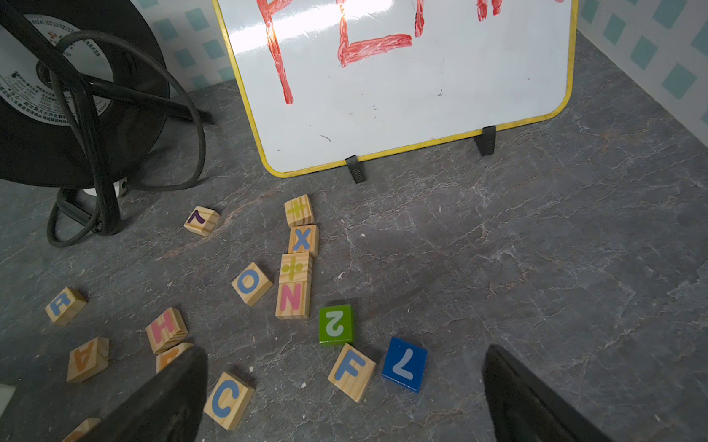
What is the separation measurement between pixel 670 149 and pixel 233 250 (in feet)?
1.568

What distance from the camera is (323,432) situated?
0.763ft

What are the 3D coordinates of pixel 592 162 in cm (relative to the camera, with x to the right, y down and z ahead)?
(25.2, -5.8, 30.4)

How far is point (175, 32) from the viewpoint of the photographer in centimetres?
49.3

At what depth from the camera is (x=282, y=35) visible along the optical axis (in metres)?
0.291

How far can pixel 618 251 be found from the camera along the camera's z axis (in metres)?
0.258

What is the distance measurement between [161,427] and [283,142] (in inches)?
11.68

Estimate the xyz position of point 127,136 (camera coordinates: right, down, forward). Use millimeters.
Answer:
(-309, -108, 372)

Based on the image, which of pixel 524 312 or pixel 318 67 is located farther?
pixel 318 67

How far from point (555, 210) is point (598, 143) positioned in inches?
3.99

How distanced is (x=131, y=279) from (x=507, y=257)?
42.4cm

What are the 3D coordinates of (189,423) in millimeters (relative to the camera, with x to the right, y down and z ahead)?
(-48, 56, 84)

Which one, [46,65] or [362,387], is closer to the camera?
[362,387]

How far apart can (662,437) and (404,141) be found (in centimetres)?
29.6

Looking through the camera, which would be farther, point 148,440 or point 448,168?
point 448,168

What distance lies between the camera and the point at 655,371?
21.5cm

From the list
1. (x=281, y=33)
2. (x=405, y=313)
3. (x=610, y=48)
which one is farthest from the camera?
(x=610, y=48)

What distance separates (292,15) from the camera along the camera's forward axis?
28.4cm

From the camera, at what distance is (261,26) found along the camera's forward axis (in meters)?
0.287

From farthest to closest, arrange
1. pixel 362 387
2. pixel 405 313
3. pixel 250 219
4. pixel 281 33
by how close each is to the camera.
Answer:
pixel 250 219 > pixel 281 33 > pixel 405 313 > pixel 362 387

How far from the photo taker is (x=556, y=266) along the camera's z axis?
261mm

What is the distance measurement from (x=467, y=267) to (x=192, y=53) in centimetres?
59.4

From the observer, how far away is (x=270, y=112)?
320 millimetres
